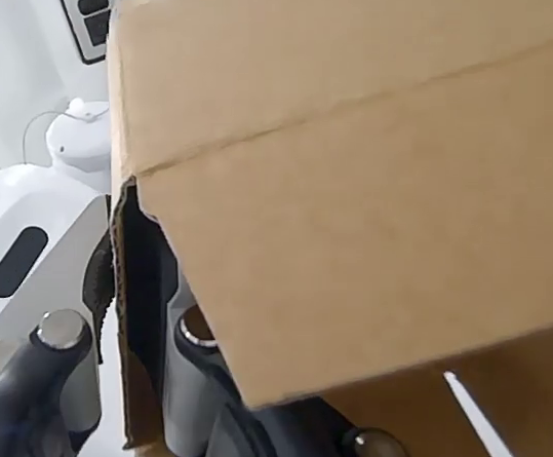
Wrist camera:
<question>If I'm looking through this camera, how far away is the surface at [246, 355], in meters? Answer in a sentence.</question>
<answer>The estimated depth of the surface at [246, 355] from the camera is 0.068 m.</answer>
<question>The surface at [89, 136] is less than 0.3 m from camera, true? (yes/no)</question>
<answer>no</answer>
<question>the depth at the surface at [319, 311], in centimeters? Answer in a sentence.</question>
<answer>In this image, the depth of the surface at [319, 311] is roughly 7.2 cm.</answer>
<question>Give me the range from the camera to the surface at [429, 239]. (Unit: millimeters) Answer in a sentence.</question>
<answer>The distance from the camera to the surface at [429, 239] is 79 mm.</answer>
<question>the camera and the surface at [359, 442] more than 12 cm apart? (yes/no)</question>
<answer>no</answer>
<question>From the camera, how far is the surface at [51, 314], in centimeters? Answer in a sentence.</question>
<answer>The camera is separated from the surface at [51, 314] by 8.3 cm.</answer>
